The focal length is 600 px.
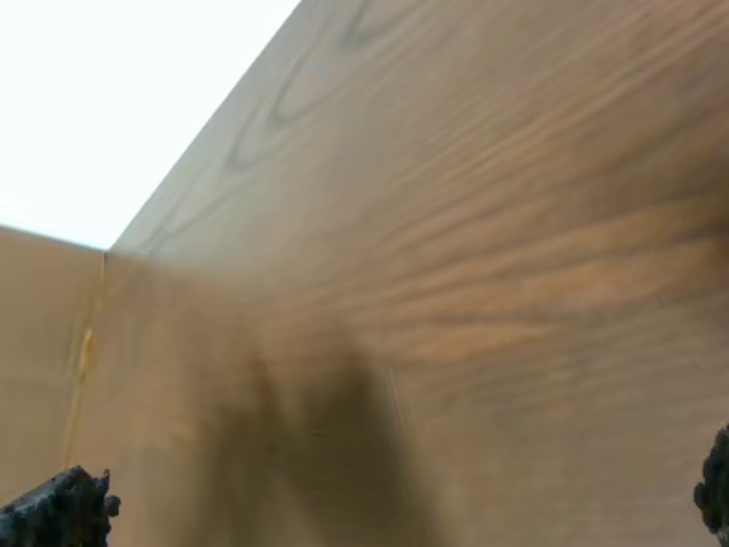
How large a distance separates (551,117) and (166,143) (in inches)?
23.09

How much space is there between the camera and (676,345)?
178mm

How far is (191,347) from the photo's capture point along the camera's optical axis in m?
0.548

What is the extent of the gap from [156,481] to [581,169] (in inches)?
18.71

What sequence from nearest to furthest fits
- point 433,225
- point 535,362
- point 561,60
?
point 535,362
point 561,60
point 433,225

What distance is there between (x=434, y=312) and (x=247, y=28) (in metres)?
0.394

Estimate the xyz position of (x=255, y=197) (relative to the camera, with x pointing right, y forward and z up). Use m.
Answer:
(-0.090, 0.503, 0.063)

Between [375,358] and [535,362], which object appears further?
[375,358]

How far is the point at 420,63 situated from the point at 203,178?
372 mm

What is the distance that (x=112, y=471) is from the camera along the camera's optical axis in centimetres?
67.4

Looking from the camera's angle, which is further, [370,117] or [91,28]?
[91,28]

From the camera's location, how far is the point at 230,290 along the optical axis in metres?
0.502

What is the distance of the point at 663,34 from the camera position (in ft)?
0.683

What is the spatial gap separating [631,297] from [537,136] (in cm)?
8.5

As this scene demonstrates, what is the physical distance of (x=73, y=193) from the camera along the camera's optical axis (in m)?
0.849

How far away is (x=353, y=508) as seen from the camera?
0.957 ft

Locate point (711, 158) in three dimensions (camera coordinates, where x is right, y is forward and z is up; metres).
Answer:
(0.107, 0.183, 0.036)

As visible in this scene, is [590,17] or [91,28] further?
[91,28]

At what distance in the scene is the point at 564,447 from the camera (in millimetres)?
201

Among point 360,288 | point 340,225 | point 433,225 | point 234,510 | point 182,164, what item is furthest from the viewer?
point 182,164

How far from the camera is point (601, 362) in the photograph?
19.8 centimetres

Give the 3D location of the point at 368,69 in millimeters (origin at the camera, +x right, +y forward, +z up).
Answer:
(3, 390, 131)

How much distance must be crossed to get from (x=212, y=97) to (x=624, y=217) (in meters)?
0.535
